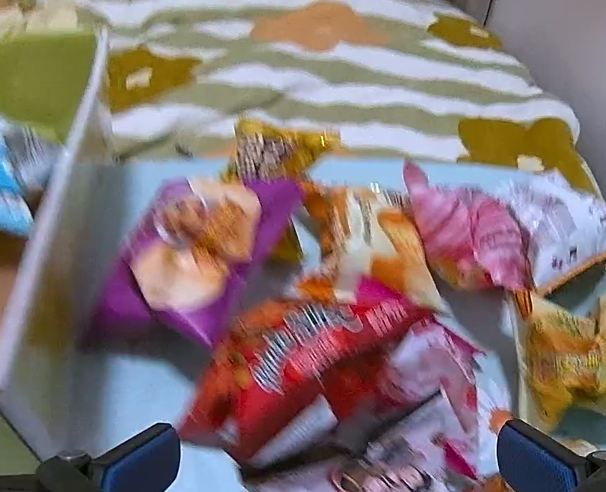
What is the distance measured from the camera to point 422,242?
0.339 metres

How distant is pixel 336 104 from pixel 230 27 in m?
0.328

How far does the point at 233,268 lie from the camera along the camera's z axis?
29.2 cm

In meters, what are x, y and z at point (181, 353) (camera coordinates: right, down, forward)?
(-0.077, 0.067, 0.313)

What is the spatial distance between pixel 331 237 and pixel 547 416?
0.590ft

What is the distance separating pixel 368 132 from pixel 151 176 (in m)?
0.468

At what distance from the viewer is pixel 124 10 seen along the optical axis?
1.021m

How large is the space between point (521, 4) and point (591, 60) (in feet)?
1.171

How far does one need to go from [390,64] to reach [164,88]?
435mm

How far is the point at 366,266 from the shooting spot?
1.045 feet

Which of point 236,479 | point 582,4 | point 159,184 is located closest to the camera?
point 236,479

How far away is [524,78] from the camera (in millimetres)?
1006

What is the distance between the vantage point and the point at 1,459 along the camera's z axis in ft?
0.629

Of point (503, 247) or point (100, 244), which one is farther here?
point (100, 244)

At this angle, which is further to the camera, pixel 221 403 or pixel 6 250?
pixel 6 250

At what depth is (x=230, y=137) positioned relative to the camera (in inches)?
29.86

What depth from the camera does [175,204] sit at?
285 mm

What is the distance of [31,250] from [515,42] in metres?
1.432

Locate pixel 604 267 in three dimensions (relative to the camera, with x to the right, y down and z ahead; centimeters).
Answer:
(24.0, 1.2, 36.0)

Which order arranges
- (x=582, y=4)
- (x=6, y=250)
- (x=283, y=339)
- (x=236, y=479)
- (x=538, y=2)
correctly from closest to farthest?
1. (x=283, y=339)
2. (x=236, y=479)
3. (x=6, y=250)
4. (x=582, y=4)
5. (x=538, y=2)

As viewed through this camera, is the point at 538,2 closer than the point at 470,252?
No

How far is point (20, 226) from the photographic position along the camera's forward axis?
29.9 cm

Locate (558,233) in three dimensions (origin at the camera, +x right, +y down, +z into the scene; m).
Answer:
(0.187, -0.013, 0.343)
